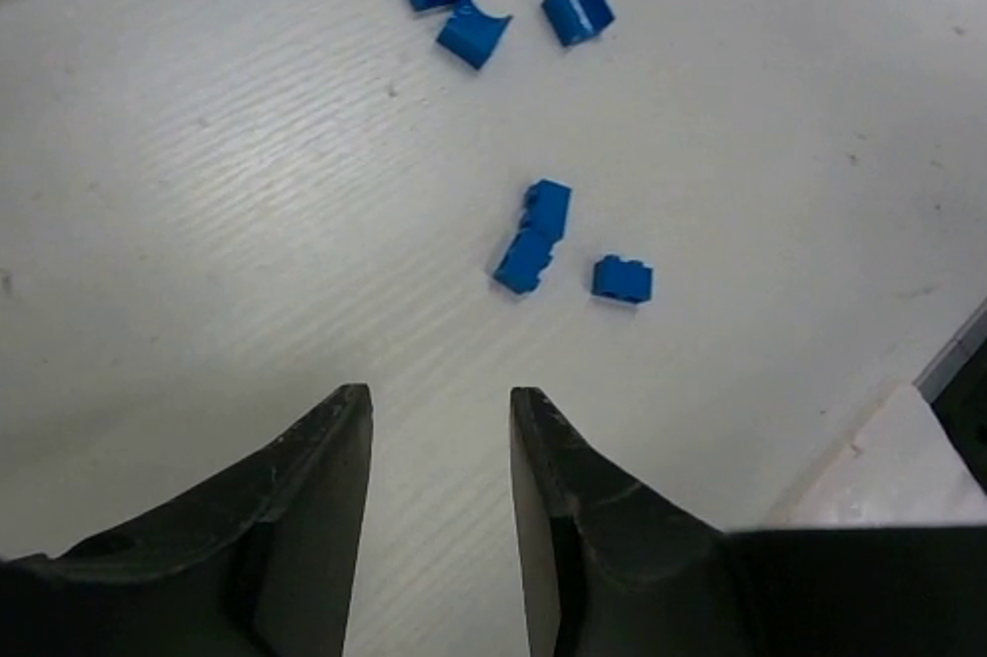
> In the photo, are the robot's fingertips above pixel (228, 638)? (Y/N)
Y
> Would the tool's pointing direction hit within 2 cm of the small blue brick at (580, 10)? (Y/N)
N
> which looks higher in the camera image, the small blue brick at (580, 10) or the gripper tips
the small blue brick at (580, 10)
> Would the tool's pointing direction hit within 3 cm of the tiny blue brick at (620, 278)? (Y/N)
N
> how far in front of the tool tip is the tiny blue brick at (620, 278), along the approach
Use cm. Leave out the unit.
7.0
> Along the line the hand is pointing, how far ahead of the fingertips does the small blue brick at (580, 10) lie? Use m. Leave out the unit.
0.141
